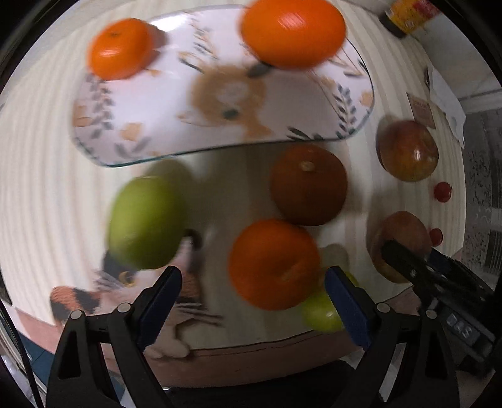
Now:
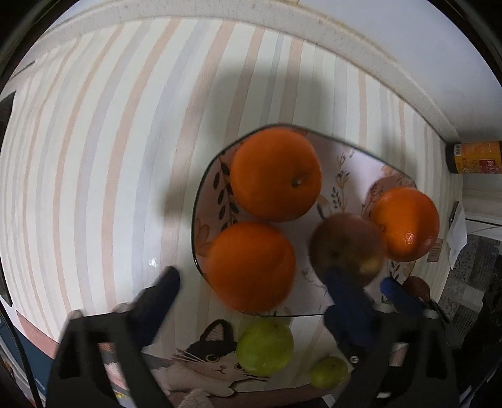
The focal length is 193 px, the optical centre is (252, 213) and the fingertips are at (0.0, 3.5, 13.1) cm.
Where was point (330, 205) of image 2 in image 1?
[196, 54]
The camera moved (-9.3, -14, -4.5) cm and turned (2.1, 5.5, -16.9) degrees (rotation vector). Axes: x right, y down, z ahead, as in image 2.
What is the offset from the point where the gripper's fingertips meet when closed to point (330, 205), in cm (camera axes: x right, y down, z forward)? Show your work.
In image 1: (196, 54)
Lens distortion: too large to triangulate
Depth by eye: about 16.9 cm
Right of the camera: about 7.2 cm
Down from the camera: about -0.7 cm
Offset = (right, down, depth) - fingertips = (7.2, -0.7, 16.9) - (0.0, 3.5, 13.1) = (7.2, -4.2, 3.8) cm
Between the fingers? no
